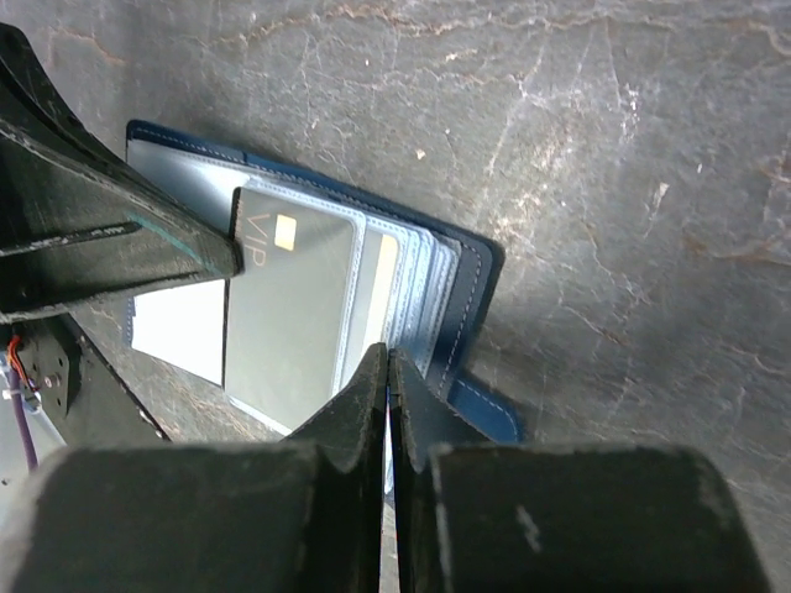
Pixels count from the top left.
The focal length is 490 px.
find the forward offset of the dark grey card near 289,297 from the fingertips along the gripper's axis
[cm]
3.0cm

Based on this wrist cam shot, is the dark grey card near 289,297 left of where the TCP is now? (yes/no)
yes

